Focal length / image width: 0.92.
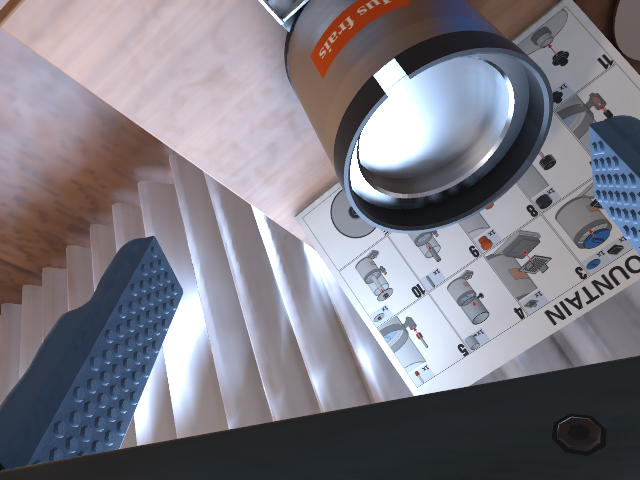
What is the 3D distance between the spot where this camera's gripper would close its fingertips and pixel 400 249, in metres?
0.592

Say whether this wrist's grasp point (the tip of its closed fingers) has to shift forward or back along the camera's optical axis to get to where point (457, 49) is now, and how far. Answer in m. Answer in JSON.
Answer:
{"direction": "forward", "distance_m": 0.293}

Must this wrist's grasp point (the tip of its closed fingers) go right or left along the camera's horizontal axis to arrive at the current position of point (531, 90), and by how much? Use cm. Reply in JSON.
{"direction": "right", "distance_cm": 17.7}

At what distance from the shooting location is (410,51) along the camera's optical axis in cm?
45.7

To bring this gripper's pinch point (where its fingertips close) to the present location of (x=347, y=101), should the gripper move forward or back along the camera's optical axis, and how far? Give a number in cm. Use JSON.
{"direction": "forward", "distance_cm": 33.4}

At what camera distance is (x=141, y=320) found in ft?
0.459

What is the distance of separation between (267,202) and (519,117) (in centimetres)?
33.8

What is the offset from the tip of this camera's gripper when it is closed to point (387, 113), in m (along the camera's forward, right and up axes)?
(0.384, 0.050, 0.109)

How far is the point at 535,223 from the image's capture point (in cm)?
68.1

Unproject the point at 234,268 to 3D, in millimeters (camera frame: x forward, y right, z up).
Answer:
(1164, -169, -56)

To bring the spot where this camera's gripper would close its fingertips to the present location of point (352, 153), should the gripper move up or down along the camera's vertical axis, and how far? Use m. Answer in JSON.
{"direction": "up", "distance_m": 0.065}

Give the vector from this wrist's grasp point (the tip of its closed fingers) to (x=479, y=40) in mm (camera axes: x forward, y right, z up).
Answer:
(303, 111, 148)

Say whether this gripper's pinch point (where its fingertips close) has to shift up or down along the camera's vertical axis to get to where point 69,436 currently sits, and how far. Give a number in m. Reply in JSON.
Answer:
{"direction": "down", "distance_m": 0.042}

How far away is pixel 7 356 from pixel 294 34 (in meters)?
1.372

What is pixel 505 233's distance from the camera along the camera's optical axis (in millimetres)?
693

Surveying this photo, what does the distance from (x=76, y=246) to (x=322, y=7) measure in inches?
50.16

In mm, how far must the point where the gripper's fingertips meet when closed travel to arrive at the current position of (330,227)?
619

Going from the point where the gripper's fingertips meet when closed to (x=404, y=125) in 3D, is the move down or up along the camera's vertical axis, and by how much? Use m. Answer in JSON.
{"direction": "up", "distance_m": 0.101}

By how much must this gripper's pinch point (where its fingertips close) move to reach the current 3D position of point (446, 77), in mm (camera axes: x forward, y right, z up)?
(376, 101, 139)

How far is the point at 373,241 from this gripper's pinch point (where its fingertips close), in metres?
0.601
